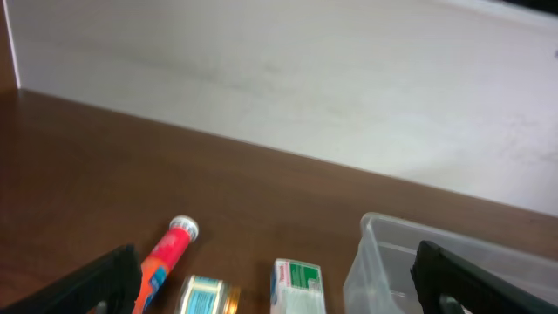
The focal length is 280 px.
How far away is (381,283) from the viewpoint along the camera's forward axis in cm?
22.1

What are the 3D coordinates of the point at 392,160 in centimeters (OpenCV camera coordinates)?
(25.6, 0.7, 64.0)

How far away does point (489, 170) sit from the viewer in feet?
2.092

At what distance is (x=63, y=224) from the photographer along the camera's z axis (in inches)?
12.43

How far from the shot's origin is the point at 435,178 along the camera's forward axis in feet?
2.142

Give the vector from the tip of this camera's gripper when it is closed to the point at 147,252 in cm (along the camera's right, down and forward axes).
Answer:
(-14.5, 7.1, 21.5)

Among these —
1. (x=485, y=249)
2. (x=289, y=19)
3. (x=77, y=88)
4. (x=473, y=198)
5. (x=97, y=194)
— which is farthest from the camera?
(x=473, y=198)

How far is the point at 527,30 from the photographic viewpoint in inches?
20.34

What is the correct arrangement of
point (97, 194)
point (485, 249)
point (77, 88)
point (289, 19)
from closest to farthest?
point (485, 249), point (97, 194), point (289, 19), point (77, 88)

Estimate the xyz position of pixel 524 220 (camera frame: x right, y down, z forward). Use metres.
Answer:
(0.545, 0.139, 0.624)

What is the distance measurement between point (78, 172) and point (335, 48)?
1.580 feet

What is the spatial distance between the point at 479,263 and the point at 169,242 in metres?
0.334

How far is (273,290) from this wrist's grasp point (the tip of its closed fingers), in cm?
21.9

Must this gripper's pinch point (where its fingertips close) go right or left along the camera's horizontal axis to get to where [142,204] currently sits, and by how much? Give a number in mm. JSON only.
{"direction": "left", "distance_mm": 182}

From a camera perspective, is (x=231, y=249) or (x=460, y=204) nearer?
(x=231, y=249)

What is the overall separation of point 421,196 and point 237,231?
42.6 centimetres

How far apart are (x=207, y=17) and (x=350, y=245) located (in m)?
0.478

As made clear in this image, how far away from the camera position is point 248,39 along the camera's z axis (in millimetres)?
547

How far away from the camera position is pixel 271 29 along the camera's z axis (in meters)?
0.538

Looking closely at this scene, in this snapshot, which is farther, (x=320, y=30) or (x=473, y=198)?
(x=473, y=198)

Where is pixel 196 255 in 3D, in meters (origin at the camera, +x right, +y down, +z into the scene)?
(-0.096, 0.112, 0.324)

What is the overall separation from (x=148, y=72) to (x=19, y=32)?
0.263 meters

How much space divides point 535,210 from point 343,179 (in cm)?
50.2

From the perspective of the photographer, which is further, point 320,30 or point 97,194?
point 320,30

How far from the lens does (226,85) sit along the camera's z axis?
1.921 ft

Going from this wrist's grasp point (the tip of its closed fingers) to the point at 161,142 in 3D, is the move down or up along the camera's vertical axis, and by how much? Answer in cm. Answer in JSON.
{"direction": "up", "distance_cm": 6.3}

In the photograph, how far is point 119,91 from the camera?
60.2 centimetres
